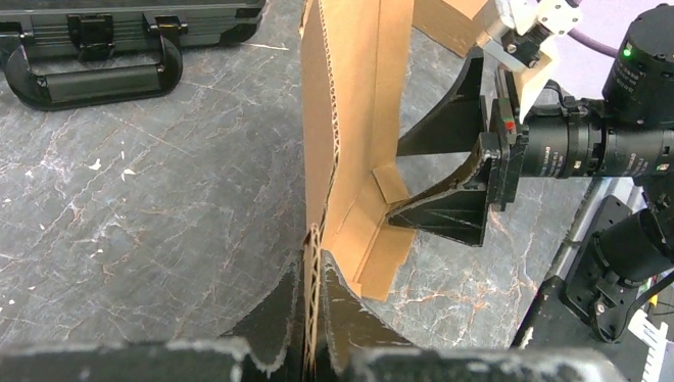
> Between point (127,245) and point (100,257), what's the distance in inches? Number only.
0.8
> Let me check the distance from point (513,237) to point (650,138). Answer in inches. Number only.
7.1
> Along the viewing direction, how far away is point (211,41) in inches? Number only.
17.3
